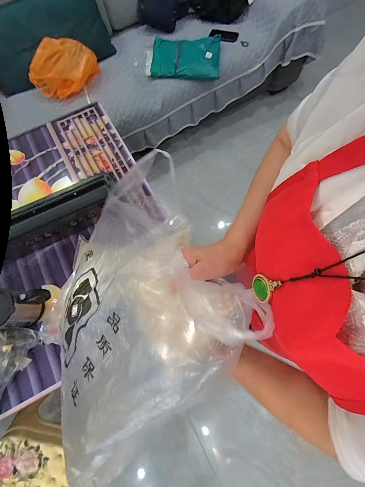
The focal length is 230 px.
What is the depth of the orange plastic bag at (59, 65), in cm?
103.4
